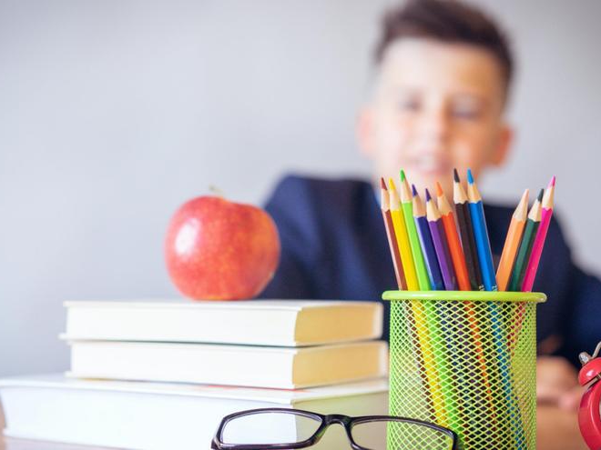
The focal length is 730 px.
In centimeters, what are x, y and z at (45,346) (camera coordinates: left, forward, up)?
(40, 116, -19)

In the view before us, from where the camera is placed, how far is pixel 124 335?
55 centimetres

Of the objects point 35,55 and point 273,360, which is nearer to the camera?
point 273,360

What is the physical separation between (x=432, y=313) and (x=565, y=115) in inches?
44.7

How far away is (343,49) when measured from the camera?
134cm

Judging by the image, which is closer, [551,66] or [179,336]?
[179,336]

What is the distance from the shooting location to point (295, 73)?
1.31 m

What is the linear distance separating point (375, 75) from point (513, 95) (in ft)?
0.91

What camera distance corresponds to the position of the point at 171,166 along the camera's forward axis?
1242mm

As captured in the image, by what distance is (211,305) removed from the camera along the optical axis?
514 millimetres

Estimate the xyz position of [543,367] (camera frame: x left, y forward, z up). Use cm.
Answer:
(-36, 107, -21)

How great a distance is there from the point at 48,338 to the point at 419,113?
0.75 metres

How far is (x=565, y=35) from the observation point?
4.74 ft

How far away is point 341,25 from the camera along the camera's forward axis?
135 centimetres

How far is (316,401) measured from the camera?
18.6 inches

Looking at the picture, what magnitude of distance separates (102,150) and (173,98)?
15 cm

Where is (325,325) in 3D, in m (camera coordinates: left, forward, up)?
(-0.02, 0.53, -0.07)

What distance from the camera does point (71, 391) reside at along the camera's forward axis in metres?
0.53

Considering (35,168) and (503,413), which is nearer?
(503,413)

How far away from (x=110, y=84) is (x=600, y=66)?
94 centimetres

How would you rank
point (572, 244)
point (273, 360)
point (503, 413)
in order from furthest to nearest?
point (572, 244) > point (273, 360) > point (503, 413)

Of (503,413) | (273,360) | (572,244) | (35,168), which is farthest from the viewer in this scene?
(572,244)

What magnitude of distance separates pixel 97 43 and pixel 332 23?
1.38ft
